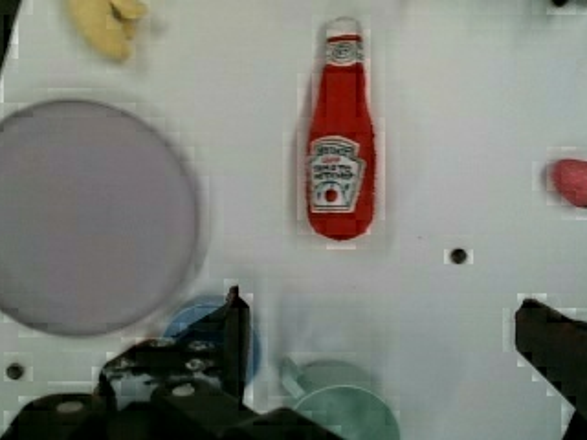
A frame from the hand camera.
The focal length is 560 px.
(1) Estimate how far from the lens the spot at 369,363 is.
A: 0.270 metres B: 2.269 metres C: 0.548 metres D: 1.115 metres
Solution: C
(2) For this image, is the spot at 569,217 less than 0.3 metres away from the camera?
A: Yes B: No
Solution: B
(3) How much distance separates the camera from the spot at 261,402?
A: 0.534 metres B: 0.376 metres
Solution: A
